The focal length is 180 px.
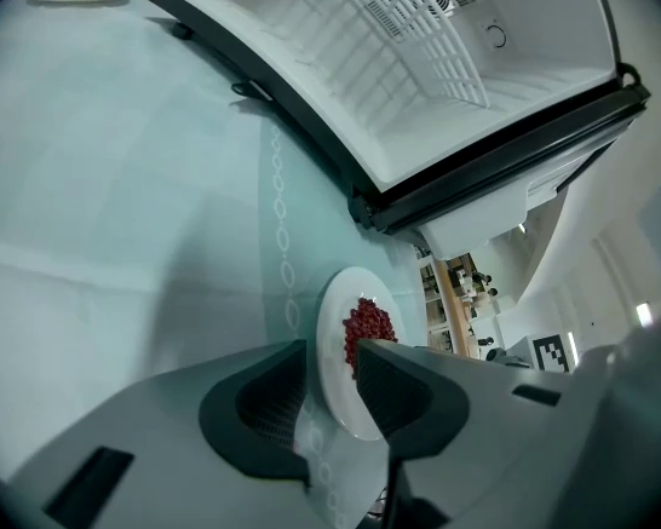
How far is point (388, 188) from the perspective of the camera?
0.690ft

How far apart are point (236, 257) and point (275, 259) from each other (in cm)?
2.8

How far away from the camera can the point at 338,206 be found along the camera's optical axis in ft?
0.70

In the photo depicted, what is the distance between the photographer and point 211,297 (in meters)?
0.08

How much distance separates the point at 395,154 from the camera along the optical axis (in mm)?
224

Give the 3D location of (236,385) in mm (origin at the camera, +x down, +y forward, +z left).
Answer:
(43, 54, 33)

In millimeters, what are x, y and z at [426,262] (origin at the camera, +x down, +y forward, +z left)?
(-11, 1176, -662)

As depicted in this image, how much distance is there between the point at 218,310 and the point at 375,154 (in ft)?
0.87

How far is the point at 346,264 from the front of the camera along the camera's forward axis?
18.9 cm

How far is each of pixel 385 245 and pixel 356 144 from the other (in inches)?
6.58

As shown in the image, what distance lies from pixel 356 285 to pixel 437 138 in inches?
8.26

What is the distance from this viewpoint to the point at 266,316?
0.10m

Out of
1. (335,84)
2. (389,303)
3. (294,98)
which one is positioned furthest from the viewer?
(335,84)

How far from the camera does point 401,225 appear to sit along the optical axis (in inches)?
8.45

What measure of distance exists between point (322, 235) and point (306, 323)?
84 millimetres

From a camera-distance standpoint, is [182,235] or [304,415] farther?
[304,415]

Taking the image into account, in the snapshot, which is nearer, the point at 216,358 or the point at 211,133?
the point at 216,358

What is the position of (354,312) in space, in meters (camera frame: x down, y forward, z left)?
(0.042, 0.157, -0.020)

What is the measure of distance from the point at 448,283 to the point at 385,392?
1.25 meters

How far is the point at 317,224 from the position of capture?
0.17 metres

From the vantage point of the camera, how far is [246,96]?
13.7 centimetres

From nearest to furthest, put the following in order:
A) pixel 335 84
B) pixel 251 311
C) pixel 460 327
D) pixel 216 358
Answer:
pixel 216 358
pixel 251 311
pixel 335 84
pixel 460 327

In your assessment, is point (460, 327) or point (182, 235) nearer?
point (182, 235)
